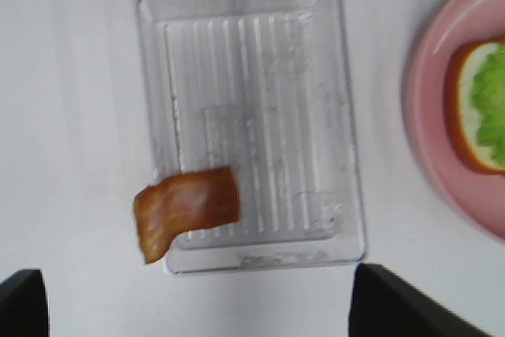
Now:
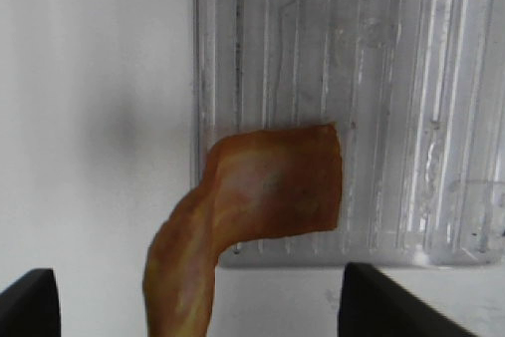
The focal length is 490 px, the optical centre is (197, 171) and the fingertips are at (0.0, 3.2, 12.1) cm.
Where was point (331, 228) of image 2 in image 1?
[236, 220]
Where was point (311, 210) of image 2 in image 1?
[224, 211]
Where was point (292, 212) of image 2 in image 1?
[215, 214]
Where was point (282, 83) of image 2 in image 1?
[201, 149]
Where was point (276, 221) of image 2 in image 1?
[207, 219]
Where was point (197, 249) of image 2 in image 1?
[157, 210]
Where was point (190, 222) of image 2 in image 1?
[152, 196]
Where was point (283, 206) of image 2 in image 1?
[209, 211]
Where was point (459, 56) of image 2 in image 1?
[285, 130]
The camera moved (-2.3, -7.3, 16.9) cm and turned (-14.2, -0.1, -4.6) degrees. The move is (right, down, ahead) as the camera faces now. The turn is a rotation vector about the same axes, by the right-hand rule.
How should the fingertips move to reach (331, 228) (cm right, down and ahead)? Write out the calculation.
Match in image 1: (236, 220)
Lens distortion: small
Without the rotation = (236, 220) rotated by (14.2, 0.1, 4.6) degrees = (238, 101)
Parallax in y = 101 - 228 = -127 px
Pixels from centre = 101 - 171 = -70 px
Depth = (focal length · move down - pixels from centre · move ahead) / parallax = (490 · (-7.3) - (-70) · 16.9) / (-127) = (-3577 - (-1183)) / (-127) = -2394 / (-127) = 18.9 cm
Right of the camera = (x - centre x) · depth / focal length = (331 - 197) · 18.9 / 490 = 5.2 cm
Down from the camera = (y - centre y) · depth / focal length = (228 - 171) · 18.9 / 490 = 2.2 cm
From the fingertips = (right, down, depth) - fingertips = (5.2, 2.2, 18.9) - (0.0, 3.2, 12.1) = (5.2, -1.0, 6.8) cm
Would closing now pinch that exact spot? no
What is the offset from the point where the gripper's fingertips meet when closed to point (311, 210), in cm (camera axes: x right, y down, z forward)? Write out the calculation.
Match in image 1: (224, 211)
Lens distortion: small
Without the rotation = (224, 211) rotated by (14.2, 0.1, 4.6) degrees = (227, 91)
Parallax in y = 91 - 210 = -119 px
Pixels from centre = 91 - 171 = -80 px
Depth = (focal length · move down - pixels from centre · move ahead) / parallax = (490 · (-7.3) - (-80) · 16.9) / (-119) = (-3577 - (-1352)) / (-119) = -2225 / (-119) = 18.7 cm
Right of the camera = (x - centre x) · depth / focal length = (311 - 197) · 18.7 / 490 = 4.4 cm
Down from the camera = (y - centre y) · depth / focal length = (210 - 171) · 18.7 / 490 = 1.5 cm
From the fingertips = (right, down, depth) - fingertips = (4.4, 1.5, 18.7) - (0.0, 3.2, 12.1) = (4.4, -1.7, 6.6) cm
Would closing now pinch that exact spot? no
